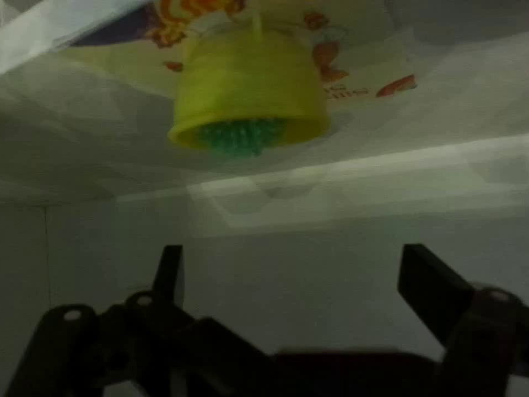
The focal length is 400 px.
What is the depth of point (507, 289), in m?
0.401
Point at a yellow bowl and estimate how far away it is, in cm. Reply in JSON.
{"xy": [252, 82], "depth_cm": 12.7}
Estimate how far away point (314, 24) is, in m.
0.139
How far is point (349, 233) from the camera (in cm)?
48.1
